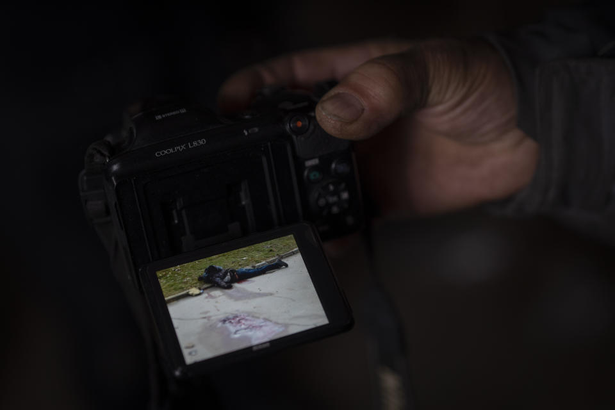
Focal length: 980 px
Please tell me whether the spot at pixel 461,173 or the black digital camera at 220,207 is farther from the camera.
spot at pixel 461,173
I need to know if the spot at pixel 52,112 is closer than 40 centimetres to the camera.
no
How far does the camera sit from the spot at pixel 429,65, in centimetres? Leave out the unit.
44.0
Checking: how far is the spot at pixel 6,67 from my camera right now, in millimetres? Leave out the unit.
580
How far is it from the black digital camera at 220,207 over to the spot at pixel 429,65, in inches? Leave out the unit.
4.7
